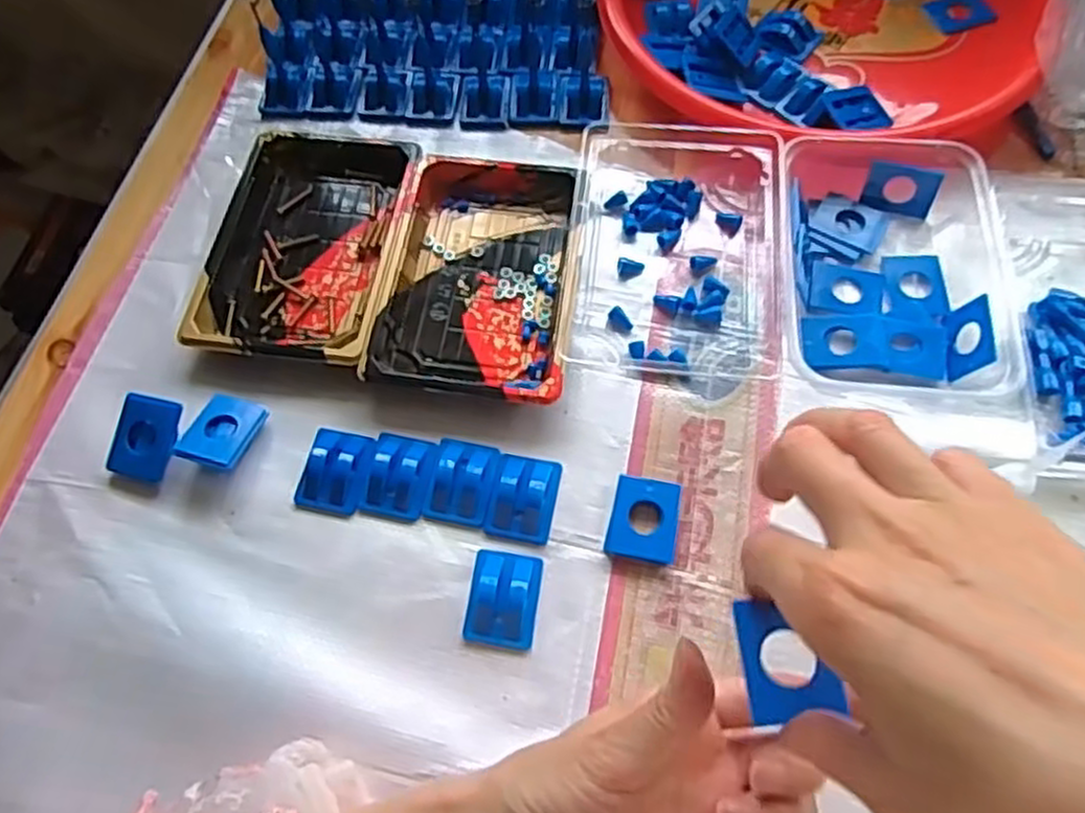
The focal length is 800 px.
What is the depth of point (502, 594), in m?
0.381
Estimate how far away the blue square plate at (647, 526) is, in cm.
40.5
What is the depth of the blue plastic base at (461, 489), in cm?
41.8
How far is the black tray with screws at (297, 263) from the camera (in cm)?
49.4
